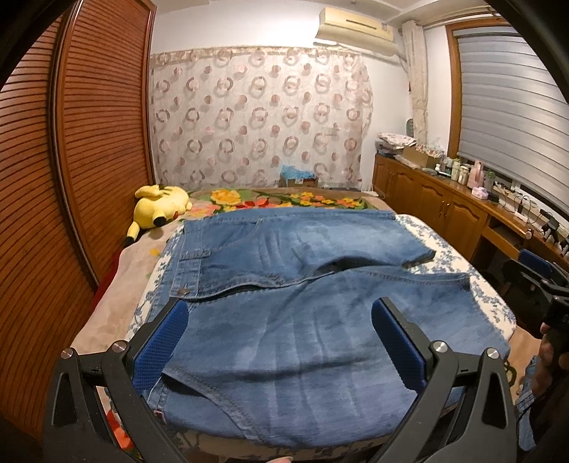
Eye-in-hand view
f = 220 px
Prompt: how far is it the surface at (323, 73) to the surface at (223, 397)
(Unit: mm) Reply in plain English.
Response: I'd say 2239 millimeters.

Prompt: At what distance from the camera does the surface at (223, 397) appear, in mm? Reply in plain English.
Response: Close to 177 millimeters.

Prompt: What's the camera's distance to the surface at (129, 299), in mm? Reply in plain English.
Response: Roughly 577 millimeters.

Prompt: Estimate the distance between the camera and the surface at (184, 275). (Unit: mm) Reply in plain English.
Response: 348 millimeters or so.

Prompt: At what distance from the camera does the surface at (212, 305) appear, in mm? Reply in plain English.
Response: 282 millimeters, roughly.

Prompt: If I drew a straight line from the surface at (111, 277) to the surface at (212, 305), how long would it be, in mm? Reply in plain English.
Response: It's about 671 millimeters.

Prompt: What's the z-distance of the surface at (323, 73) from the camera, in mm? Reply in plain English.
Response: It's roughly 1572 millimeters from the lens.

